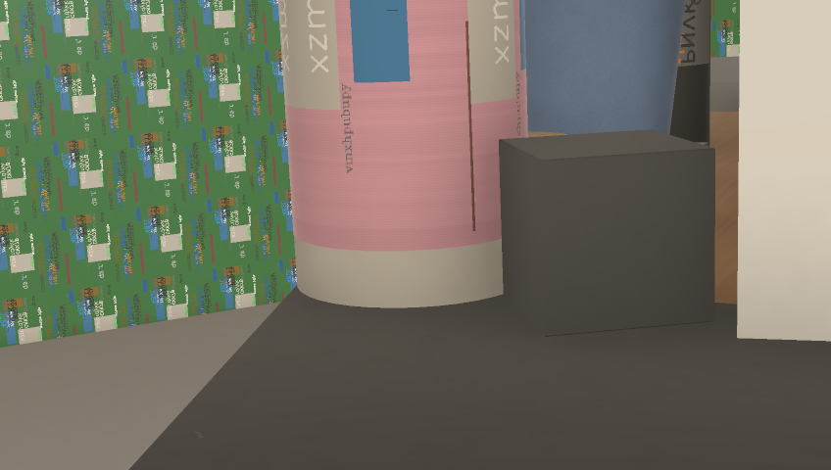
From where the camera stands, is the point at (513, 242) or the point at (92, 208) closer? Weighing the point at (513, 242) against the point at (92, 208) for camera distance, the nearer is the point at (513, 242).
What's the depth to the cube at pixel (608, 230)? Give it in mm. The camera is separated from the cube at pixel (608, 230) by 278 mm.
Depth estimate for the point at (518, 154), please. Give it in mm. The camera is separated from the point at (518, 154) by 292 mm.
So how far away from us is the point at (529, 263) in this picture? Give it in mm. Relative to the camera, the point at (529, 263) sits at a depth of 289 mm.
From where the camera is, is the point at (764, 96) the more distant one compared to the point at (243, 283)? no
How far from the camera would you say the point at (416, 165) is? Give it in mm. The point at (416, 165) sits 304 mm from the camera.
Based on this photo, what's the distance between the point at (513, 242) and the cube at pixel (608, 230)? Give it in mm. Between the point at (513, 242) and the cube at pixel (608, 230), the distance is 33 mm.
